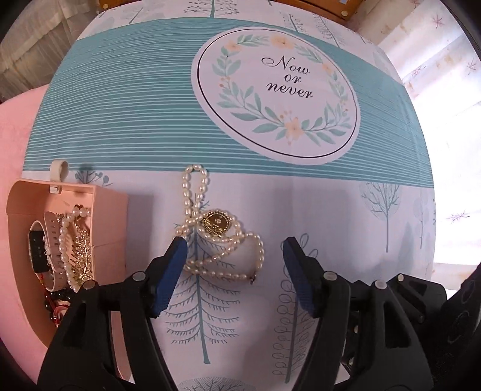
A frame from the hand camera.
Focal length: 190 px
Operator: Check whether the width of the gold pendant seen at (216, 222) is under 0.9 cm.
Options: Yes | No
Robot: No
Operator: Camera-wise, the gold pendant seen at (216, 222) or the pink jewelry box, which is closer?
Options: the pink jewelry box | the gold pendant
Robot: the pink jewelry box
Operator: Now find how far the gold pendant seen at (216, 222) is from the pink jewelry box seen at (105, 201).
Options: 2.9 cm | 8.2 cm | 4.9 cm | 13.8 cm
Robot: 8.2 cm
